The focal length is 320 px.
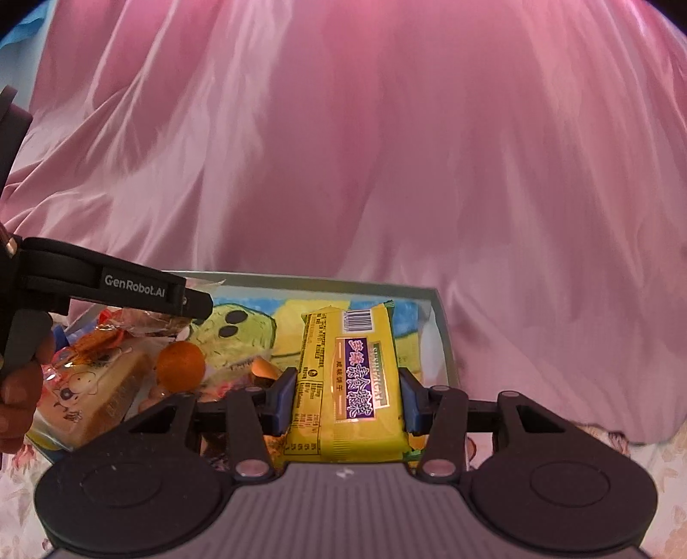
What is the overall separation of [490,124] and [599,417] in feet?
1.118

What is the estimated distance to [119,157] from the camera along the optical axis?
1.313 feet

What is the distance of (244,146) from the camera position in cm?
30.4

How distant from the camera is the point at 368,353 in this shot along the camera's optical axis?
0.448ft

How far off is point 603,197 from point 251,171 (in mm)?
421

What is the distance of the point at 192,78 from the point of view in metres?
0.375

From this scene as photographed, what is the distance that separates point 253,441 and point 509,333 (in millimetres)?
310

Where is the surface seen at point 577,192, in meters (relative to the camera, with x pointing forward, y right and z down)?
(0.301, 0.286, -0.131)

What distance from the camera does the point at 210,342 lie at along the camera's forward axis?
10.82 inches

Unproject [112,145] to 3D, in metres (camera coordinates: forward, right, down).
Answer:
(0.393, -0.403, -0.265)

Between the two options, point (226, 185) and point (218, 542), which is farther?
point (226, 185)

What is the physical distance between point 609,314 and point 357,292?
1.043ft

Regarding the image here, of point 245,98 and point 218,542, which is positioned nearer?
point 218,542

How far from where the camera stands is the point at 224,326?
0.294m

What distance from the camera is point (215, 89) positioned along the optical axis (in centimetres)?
34.7

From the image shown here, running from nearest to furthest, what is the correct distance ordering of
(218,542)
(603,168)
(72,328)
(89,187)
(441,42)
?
(218,542) < (72,328) < (603,168) < (441,42) < (89,187)

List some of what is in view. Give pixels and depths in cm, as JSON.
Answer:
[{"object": "tan cartoon-printed packet", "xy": [95, 396], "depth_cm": 15.8}, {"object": "orange ball", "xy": [180, 366], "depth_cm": 18.8}, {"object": "yellow biscuit pack", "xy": [349, 383], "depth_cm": 12.4}]

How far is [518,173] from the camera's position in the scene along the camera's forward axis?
32.6cm
